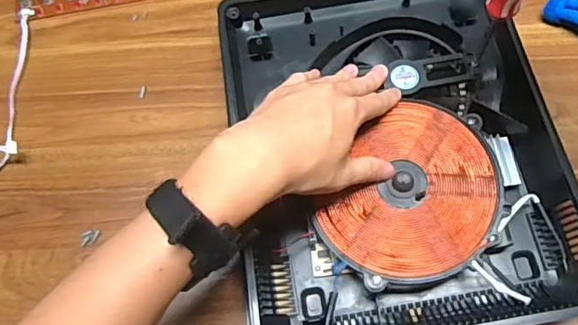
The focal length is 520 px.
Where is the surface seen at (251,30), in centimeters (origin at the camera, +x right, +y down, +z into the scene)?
(-3.7, -13.2, 51.8)

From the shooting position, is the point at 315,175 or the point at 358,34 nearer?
the point at 315,175

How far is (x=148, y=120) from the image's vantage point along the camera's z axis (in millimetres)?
526

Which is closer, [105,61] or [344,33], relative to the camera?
[344,33]

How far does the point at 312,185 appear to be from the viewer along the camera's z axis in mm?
365

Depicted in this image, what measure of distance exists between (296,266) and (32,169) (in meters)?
0.276

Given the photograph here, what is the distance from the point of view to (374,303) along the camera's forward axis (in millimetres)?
427

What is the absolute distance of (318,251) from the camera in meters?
0.440

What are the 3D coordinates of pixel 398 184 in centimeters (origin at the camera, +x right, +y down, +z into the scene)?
(8.9, 1.8, 41.9)

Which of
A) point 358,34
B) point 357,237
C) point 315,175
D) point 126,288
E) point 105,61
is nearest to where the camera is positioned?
point 126,288

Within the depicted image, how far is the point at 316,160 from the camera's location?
35.1 cm

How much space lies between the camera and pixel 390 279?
39.7cm

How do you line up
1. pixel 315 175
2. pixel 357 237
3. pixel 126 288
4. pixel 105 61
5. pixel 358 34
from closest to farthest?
pixel 126 288
pixel 315 175
pixel 357 237
pixel 358 34
pixel 105 61

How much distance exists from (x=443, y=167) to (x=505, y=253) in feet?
0.295

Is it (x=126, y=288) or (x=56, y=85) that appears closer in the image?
(x=126, y=288)

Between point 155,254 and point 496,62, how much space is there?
0.354m

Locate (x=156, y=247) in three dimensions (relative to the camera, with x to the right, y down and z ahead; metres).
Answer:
(-0.078, 0.050, 0.312)

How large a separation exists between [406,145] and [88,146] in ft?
1.012

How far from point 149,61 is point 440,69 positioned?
0.981 feet

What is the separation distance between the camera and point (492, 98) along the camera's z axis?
0.476 metres

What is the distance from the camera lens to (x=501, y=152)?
1.439 feet

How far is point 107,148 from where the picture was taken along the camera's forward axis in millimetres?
518

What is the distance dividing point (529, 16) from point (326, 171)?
328 mm
